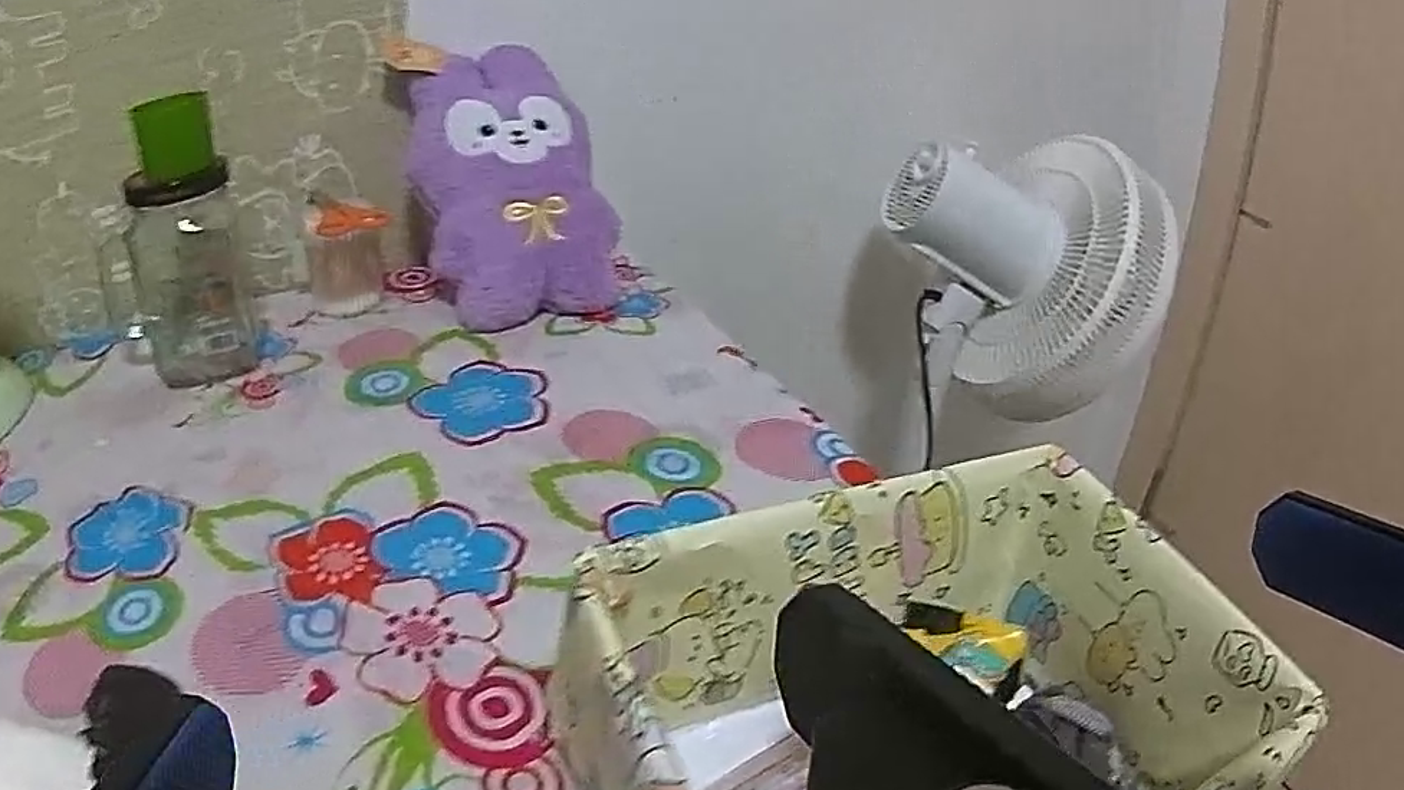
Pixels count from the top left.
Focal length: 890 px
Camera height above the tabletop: 10.5in
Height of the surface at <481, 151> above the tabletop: 4.4in
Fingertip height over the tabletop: 6.5in
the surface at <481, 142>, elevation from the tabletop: 4.6in
